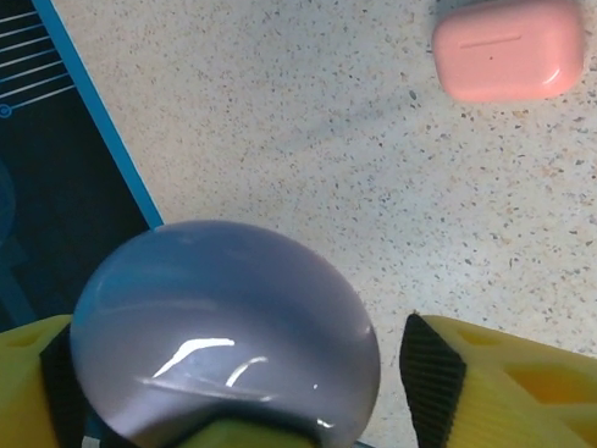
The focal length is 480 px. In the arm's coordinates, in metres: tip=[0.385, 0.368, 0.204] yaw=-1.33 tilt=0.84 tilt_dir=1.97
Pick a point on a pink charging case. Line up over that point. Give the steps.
Pink charging case: at (514, 48)
Going straight down, the gripper lands at: (568, 84)
Gap right in the picture ≈ -0.022 m
Gap up in the picture ≈ 0.011 m
Picture right, in the arm's axes = (cos(yaw), sin(yaw)) = (cos(-1.33), sin(-1.33)) = (0.238, -0.971)
Picture up, in the arm's axes = (-sin(yaw), cos(yaw)) = (0.971, 0.238)
Move = gap right × picture right + gap up × picture up = -0.022 × (0.238, -0.971) + 0.011 × (0.971, 0.238) = (0.005, 0.024) m
New position = tip + move = (0.385, 0.368) + (0.005, 0.024) = (0.390, 0.392) m
Distance to move = √(0.005² + 0.024²) = 0.025 m
Lined up to begin with (within 0.02 m)? 0.025 ≥ 0.02, so no
